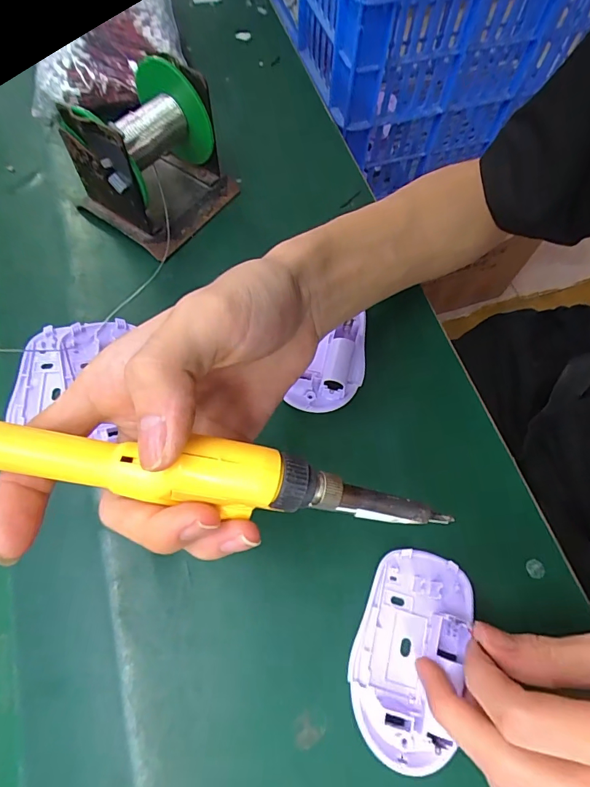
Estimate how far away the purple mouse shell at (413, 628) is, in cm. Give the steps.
Opposite edges: (423, 551), (395, 772)
Physical size: about 11.5 cm
Apparent size = sqrt((423 - 395)^2 + (772 - 551)^2) = 223 px
Focal length: about 430 px
Depth = focal length * physical size / apparent size = 430 * 11.5 / 223 = 22.2 cm
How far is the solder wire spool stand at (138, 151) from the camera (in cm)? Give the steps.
Opposite edges: (138, 62), (194, 235)
Physical size: about 12.5 cm
Apparent size = sqrt((194 - 138)^2 + (235 - 62)^2) = 182 px
Depth = focal length * physical size / apparent size = 430 * 12.5 / 182 = 29.5 cm
